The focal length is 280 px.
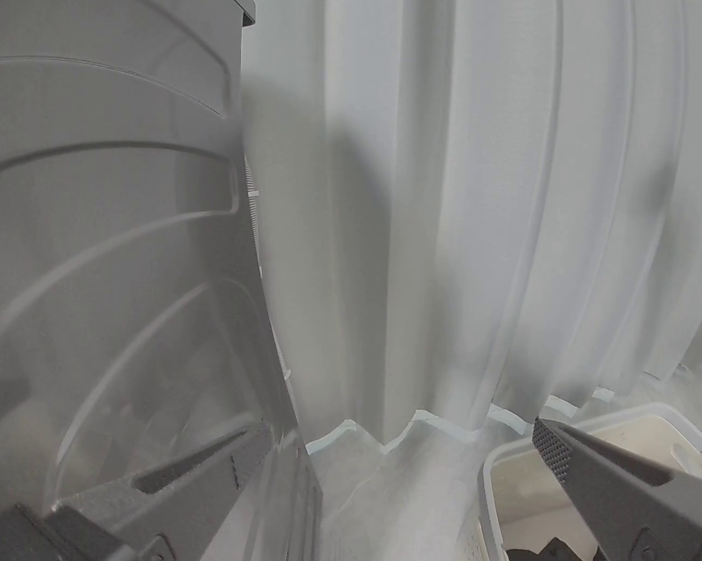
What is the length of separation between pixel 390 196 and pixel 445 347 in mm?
381

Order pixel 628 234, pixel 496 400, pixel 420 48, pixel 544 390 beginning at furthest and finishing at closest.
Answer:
pixel 496 400 > pixel 544 390 > pixel 628 234 > pixel 420 48

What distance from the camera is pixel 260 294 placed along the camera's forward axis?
1.013 feet

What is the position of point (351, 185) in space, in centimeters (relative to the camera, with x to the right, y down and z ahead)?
(-0.2, -14.9, 43.2)

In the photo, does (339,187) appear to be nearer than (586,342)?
Yes

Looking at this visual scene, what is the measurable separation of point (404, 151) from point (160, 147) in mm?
305

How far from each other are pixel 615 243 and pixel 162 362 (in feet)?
2.577

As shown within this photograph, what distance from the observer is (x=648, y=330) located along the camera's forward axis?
1.706 ft

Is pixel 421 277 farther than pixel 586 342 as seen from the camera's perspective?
No

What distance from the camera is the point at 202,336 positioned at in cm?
19.3

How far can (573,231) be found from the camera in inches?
16.98

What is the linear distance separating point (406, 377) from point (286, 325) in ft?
0.937

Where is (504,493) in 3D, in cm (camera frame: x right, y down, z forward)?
(22.5, 33.4, 32.3)

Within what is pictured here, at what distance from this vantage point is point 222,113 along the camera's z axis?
0.208 metres

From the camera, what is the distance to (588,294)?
0.439 metres

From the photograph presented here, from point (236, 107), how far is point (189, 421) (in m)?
0.259

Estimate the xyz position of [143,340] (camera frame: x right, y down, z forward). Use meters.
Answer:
(-0.112, 0.031, 0.134)

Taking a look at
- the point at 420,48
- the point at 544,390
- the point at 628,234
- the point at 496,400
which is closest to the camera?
the point at 420,48

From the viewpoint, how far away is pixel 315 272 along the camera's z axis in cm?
51.2

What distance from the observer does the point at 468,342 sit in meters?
0.554

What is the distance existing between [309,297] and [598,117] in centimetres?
62.8

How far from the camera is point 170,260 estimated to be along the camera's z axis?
160 mm

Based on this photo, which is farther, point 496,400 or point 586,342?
point 496,400
